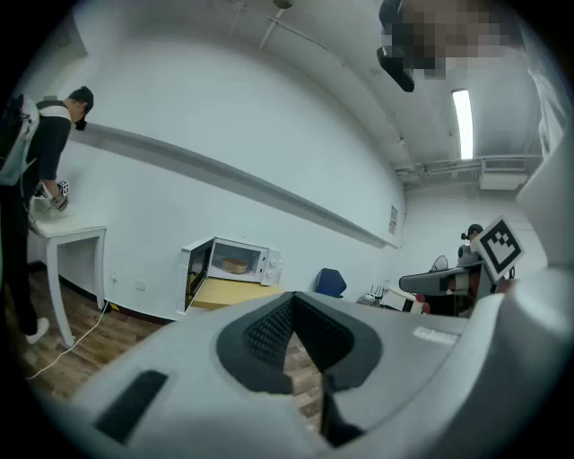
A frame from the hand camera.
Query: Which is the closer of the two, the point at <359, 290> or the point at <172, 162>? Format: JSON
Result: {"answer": "point at <172, 162>"}
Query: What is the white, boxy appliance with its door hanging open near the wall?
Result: It is a microwave oven.
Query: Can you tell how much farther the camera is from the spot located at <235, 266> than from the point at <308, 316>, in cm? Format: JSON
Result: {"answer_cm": 70.9}
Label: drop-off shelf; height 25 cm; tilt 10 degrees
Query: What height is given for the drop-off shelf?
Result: The height given for the drop-off shelf is 25 cm.
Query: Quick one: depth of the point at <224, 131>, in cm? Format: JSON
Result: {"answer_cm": 88.0}
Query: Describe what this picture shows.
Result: A wide-angle view from a gripper shows a white-walled room with a wooden floor, an open microwave by the wall, a person in dark clothes at a white table on the left, and another person in the background on the right.
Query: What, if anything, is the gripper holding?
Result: The gripper isn't holding anything.
